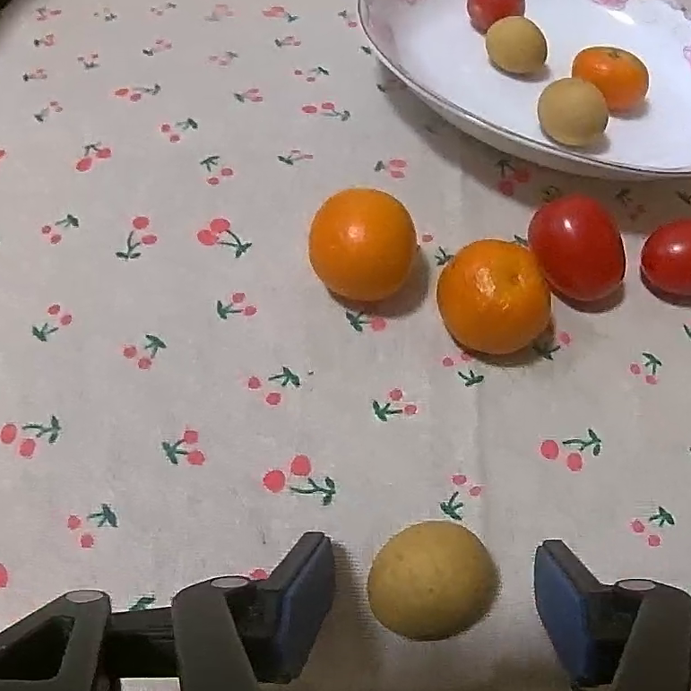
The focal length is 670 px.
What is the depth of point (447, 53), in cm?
27.4
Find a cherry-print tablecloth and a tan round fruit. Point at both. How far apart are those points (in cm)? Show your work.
Cherry-print tablecloth: at (84, 297), depth ≈ 19.3 cm
Tan round fruit: at (434, 577), depth ≈ 15.0 cm
Difference in the image plane ≈ 13.5 cm
Depth difference = 19.3 - 15.0 = 4.3 cm
Distance = √(difference in the image plane² + depth difference²) = √(13.5² + 4.3²) = 14.2 cm
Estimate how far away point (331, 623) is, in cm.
16.4
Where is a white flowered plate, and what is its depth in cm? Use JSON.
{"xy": [434, 38], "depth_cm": 27.5}
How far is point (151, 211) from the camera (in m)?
0.21
